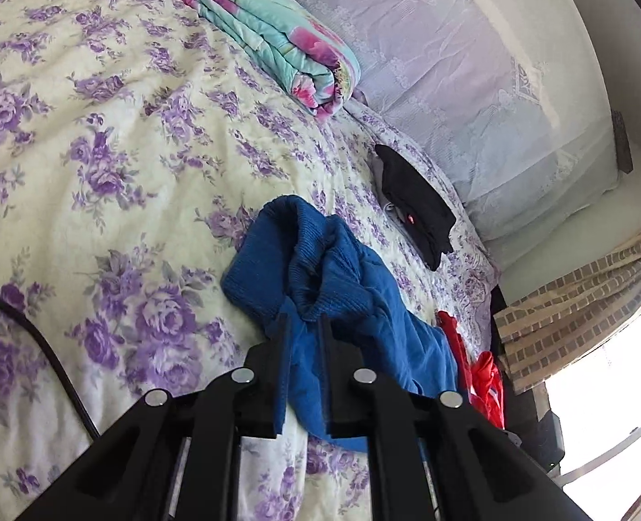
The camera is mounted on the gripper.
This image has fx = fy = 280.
From where the picture was taken, the point at (214, 405) is about six centimetres away.
Seen from the camera, the point at (530, 222) lies at a depth of ninety-seven centimetres.
The camera sees the point at (328, 305) at a depth of fourteen centimetres.
The image puts the point at (165, 185) at a depth of fourteen centimetres.
The distance of the point at (244, 292) from the point at (214, 405) is about eight centimetres.
